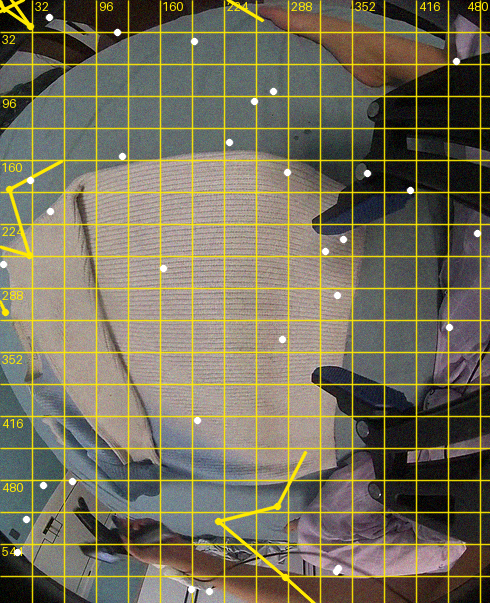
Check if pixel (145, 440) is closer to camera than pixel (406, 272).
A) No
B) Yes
A)
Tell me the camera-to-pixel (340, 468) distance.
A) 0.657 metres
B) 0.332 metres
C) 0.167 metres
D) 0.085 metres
B)
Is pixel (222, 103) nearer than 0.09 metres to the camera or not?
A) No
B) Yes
A)
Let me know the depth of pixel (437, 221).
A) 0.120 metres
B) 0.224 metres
B)
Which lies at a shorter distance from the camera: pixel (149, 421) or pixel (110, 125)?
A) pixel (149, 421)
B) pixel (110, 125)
B)
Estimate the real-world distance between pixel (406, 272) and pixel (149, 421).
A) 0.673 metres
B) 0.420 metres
B)
